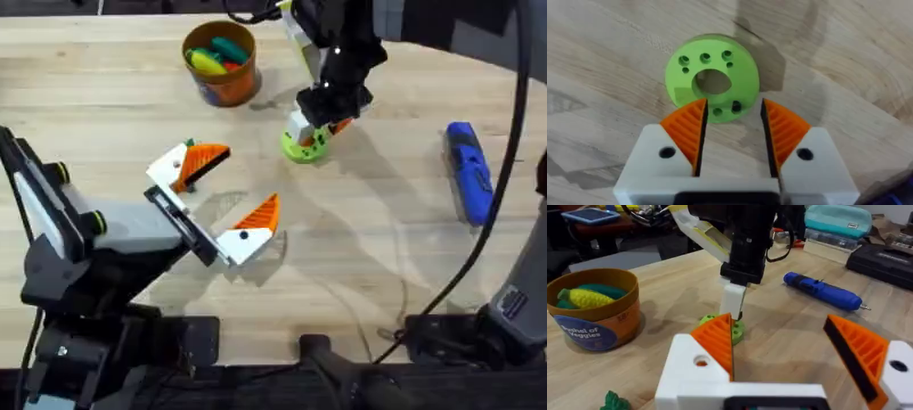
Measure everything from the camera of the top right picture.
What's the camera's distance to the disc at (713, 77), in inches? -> The depth of the disc at (713, 77) is 8.4 inches.
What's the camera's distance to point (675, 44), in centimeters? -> The camera sees point (675, 44) at a depth of 19.7 centimeters.
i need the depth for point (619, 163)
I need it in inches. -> The camera is separated from point (619, 163) by 11.4 inches.
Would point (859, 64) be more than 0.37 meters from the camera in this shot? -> No
